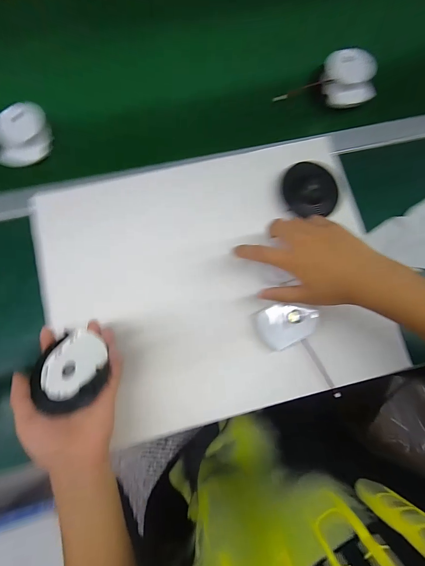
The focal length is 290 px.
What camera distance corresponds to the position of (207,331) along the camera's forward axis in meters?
0.435

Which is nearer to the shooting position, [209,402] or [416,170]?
[209,402]

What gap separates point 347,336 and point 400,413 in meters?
0.573

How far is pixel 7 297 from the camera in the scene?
72.8 cm

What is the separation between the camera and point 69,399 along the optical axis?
315mm

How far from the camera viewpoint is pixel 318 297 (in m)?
0.342

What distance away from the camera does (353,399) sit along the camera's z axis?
72.9cm

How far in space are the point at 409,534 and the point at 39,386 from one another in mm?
363

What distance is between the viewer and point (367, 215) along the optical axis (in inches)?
27.46

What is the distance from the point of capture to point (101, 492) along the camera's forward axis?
303 mm

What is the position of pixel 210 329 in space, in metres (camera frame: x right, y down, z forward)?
(-0.002, 0.070, 0.435)

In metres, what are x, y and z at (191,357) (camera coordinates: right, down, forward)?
(-0.032, 0.111, 0.428)

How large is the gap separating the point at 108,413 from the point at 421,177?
26.76 inches

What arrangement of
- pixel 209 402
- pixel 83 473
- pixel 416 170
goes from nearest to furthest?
pixel 83 473
pixel 209 402
pixel 416 170

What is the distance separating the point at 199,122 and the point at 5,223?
0.538 metres

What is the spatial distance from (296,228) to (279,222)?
0.025 m

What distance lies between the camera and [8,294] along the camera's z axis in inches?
28.77

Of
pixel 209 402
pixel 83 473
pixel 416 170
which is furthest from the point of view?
pixel 416 170

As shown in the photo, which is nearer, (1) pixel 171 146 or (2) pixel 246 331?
(2) pixel 246 331

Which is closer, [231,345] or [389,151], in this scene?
[231,345]

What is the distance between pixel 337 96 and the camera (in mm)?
469

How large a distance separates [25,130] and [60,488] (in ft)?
1.584

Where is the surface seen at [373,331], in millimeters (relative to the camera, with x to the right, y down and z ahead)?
(244, 73, 435)
